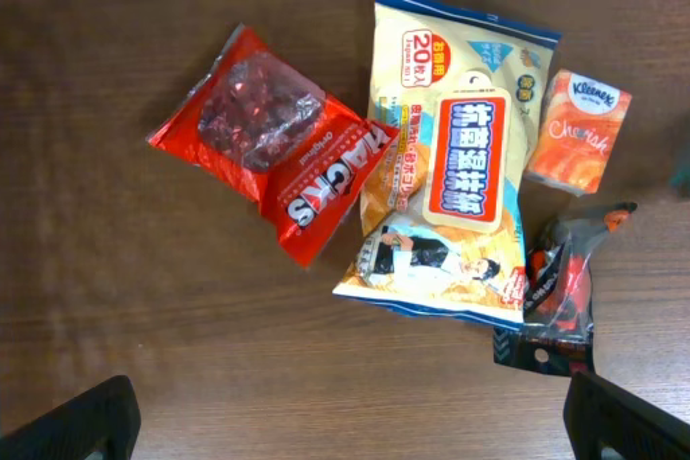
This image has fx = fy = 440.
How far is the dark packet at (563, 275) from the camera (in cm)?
31.5
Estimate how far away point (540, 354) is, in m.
0.32
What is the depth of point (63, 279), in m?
0.34
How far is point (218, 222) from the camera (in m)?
0.34
